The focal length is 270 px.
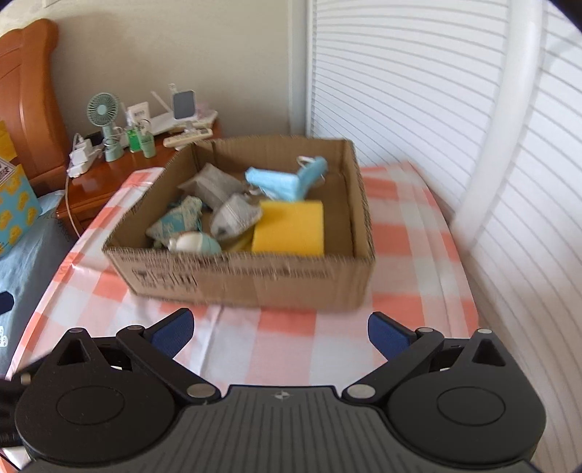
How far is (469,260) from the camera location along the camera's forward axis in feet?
1.080

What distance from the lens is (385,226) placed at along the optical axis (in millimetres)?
343

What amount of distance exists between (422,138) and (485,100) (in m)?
0.165

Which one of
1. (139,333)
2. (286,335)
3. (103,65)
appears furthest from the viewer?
(103,65)

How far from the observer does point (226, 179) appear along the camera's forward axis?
35.7 cm

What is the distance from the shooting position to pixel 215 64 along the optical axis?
0.739 m

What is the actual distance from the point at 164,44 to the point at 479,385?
101.1 cm

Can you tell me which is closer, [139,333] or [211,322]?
[139,333]

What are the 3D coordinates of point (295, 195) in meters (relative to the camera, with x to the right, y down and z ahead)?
(0.014, -0.061, 0.305)

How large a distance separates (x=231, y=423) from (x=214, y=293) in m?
0.210

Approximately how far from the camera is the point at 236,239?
0.918 feet

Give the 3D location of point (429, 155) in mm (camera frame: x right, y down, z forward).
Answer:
(259, -166, 411)

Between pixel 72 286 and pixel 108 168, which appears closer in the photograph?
pixel 72 286

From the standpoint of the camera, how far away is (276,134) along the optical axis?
0.993 meters

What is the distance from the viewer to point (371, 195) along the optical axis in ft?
1.272

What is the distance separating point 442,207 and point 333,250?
0.261 metres

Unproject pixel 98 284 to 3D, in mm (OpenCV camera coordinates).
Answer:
(-238, 45, 290)

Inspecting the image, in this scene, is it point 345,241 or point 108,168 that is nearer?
point 345,241

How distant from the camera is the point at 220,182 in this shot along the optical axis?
34.9cm

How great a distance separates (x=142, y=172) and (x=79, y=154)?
14.18 inches

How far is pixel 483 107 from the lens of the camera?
0.852 ft

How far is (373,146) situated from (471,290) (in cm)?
40.2

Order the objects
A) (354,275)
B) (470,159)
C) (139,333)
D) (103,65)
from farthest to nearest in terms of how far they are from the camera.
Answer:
1. (103,65)
2. (470,159)
3. (354,275)
4. (139,333)
